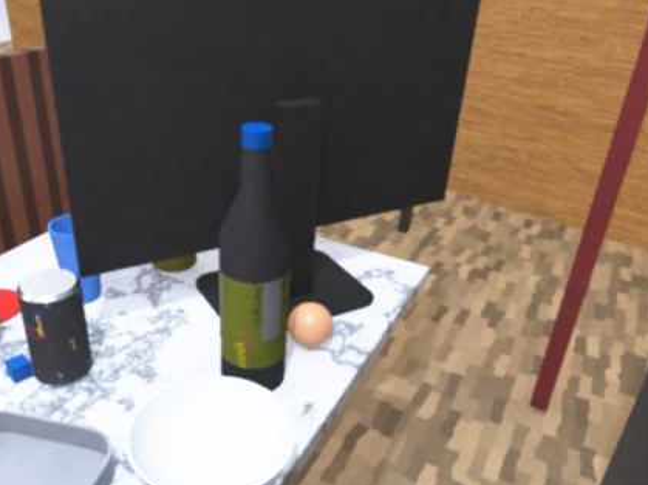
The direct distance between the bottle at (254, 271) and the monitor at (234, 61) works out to 246 mm.
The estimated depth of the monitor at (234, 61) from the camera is 705 mm.
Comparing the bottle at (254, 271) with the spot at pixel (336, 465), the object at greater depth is the spot at pixel (336, 465).
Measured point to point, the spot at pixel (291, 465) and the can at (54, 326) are 289 mm apart.
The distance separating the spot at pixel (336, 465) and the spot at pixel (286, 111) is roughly 1004 mm.
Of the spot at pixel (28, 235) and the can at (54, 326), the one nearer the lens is the can at (54, 326).
